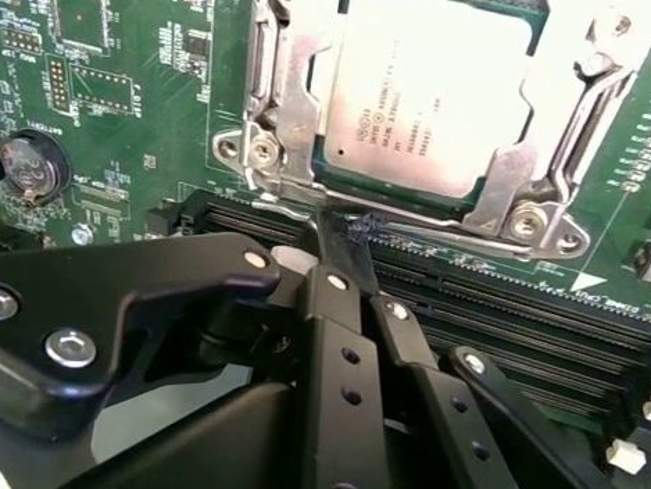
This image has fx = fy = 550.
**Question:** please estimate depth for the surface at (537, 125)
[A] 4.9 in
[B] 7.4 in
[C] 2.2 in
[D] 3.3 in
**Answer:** A

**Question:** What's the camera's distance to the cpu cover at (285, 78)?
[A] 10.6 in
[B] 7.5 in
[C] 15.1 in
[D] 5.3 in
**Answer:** D

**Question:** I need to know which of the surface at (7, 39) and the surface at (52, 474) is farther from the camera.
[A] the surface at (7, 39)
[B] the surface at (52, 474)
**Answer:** A

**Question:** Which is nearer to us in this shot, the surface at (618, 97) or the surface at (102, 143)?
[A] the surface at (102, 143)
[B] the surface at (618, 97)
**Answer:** B

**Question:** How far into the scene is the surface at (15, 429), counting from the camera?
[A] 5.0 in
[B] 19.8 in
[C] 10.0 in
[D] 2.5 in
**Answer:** D

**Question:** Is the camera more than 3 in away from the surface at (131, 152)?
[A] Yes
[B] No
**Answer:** A

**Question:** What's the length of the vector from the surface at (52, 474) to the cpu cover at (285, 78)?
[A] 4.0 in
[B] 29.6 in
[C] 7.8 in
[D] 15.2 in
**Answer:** A

